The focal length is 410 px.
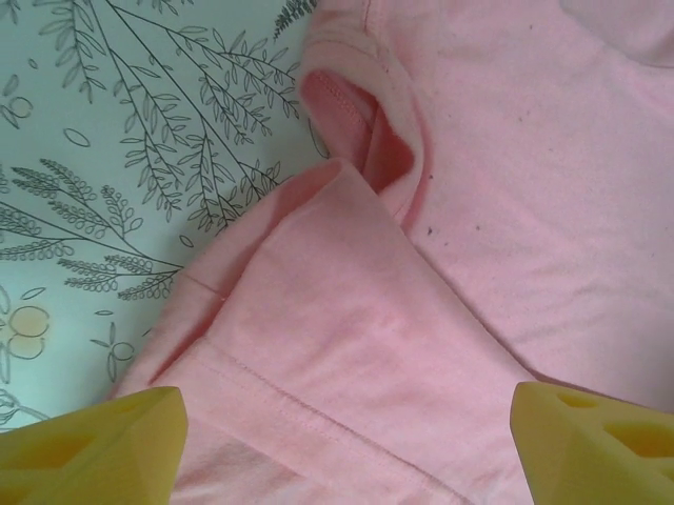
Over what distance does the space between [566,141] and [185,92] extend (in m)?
0.186

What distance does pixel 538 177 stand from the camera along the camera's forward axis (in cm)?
20.8

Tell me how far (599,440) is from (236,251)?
11.5cm

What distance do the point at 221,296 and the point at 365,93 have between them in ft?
0.317

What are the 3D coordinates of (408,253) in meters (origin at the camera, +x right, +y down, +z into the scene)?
(0.028, 0.000, 0.168)

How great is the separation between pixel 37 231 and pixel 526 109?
0.693 feet

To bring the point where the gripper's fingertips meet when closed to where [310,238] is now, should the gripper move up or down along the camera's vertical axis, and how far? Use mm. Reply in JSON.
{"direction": "up", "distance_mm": 40}

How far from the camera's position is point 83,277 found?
0.446 ft

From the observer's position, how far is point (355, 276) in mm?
162

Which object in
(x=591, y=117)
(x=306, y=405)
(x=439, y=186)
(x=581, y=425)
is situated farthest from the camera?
(x=591, y=117)

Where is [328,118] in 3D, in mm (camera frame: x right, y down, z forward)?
(-5, -53, 160)

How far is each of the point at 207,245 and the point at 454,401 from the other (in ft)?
0.453

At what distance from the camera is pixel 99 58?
132 millimetres

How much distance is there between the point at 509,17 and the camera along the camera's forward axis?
0.192 meters

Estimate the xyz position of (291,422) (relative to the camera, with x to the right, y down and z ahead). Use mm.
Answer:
(-19, 66, 158)

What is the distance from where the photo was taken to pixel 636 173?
0.775ft

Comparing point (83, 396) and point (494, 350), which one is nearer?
point (83, 396)

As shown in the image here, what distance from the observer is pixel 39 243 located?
5.13 inches

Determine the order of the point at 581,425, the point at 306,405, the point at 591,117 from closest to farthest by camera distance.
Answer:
the point at 581,425
the point at 306,405
the point at 591,117

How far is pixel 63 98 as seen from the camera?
0.129 m

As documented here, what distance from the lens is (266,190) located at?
0.157 metres

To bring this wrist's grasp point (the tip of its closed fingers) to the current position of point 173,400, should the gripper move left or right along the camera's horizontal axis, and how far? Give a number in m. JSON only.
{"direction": "left", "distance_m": 0.038}

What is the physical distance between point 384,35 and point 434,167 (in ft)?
0.194

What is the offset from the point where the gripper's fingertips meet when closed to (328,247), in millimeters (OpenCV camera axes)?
(-7, -36, 62)

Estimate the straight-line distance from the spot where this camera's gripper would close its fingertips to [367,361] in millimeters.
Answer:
79

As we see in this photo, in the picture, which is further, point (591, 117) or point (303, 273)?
point (591, 117)

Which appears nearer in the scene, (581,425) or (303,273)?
(581,425)
